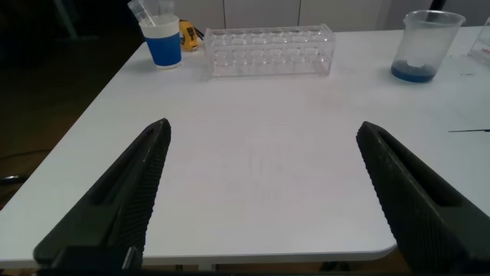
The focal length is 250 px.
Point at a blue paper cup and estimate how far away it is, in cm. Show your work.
Location: (161, 34)
Edge pixels: (149, 48), (178, 37)
Size in pixels = √((178 - 149)² + (48 - 37)²) = 31 px
Real size ≈ 6.1 cm
Distance from the camera = focal length · real size / size in pixels = 250 · 6.1 / 31 = 49.2 cm
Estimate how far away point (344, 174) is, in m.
0.289
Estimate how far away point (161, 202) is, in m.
0.270
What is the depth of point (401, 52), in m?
0.435
